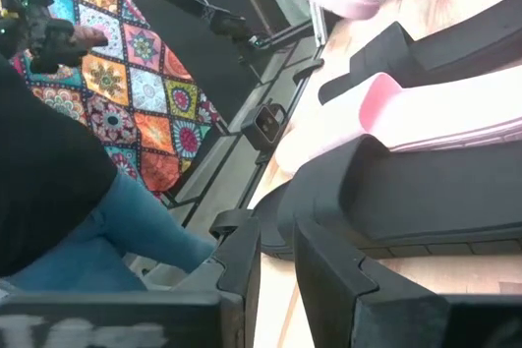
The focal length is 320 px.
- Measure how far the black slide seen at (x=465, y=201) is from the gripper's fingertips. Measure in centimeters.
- ~15.3 centimeters
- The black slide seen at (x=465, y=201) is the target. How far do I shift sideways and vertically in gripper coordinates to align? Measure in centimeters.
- 12.5 centimeters to the right; 3.0 centimeters down
